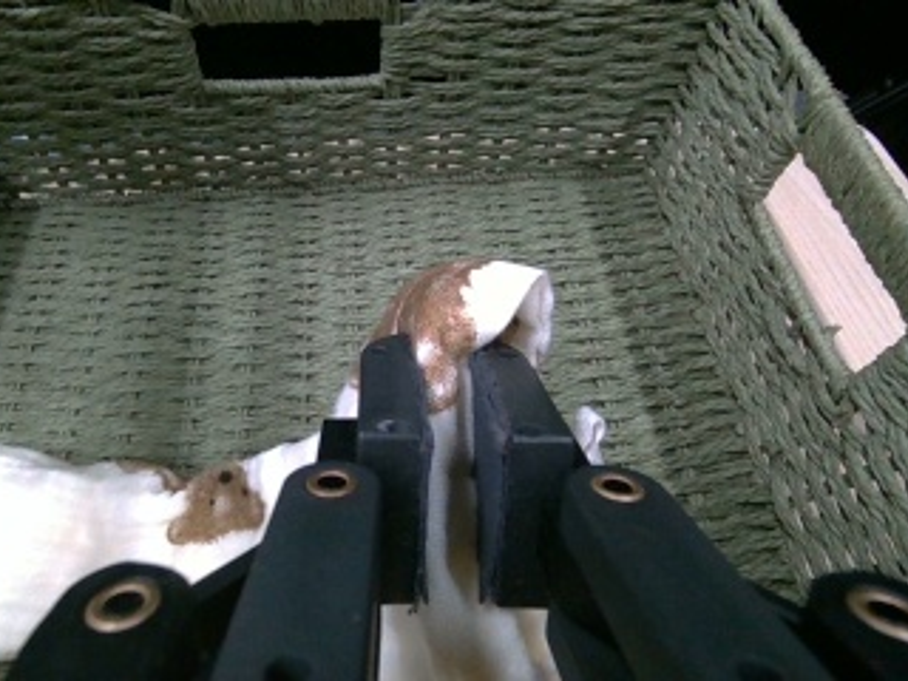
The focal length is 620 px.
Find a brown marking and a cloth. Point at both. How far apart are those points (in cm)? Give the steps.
Brown marking: pixel (225, 509), depth ≈ 23.0 cm
Cloth: pixel (15, 520), depth ≈ 22.3 cm
Offset in the image plane ≈ 7.5 cm
Depth offset = 23.0 - 22.3 = 0.7 cm
Distance = √(offset in the image plane² + depth offset²) = √(7.5² + 0.7²) = 7.5 cm
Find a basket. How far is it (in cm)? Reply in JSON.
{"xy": [112, 234], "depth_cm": 32.4}
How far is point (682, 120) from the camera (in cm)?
29.7
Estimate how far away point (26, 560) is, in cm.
21.7
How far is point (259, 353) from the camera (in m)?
0.286
